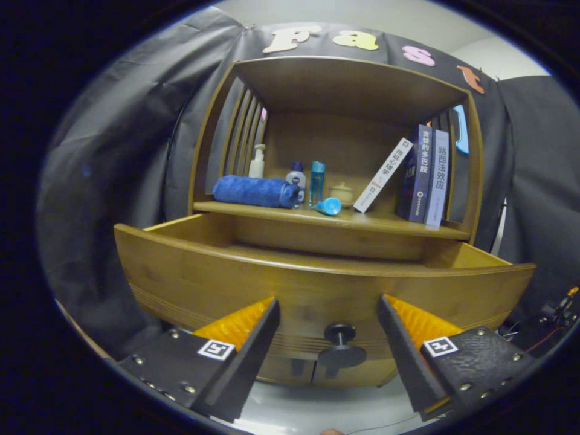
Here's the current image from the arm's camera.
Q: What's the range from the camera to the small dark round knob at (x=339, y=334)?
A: 12.7 centimetres
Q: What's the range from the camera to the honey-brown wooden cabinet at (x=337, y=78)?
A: 35.8 centimetres
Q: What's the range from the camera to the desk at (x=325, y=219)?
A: 30.2 centimetres
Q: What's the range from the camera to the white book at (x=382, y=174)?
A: 43.5 centimetres
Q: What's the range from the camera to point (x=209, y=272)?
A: 15.0 centimetres
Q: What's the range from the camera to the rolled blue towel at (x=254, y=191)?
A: 37.7 centimetres
